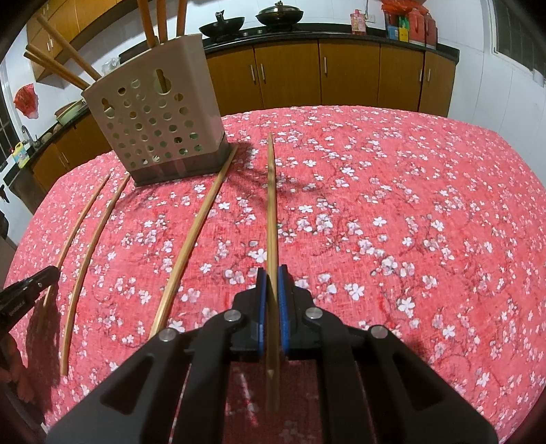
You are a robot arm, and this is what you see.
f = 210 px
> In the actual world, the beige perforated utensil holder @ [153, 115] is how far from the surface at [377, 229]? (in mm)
218 millimeters
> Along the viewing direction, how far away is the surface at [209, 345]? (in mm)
61 millimeters
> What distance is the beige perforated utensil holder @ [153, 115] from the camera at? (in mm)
156 millimeters
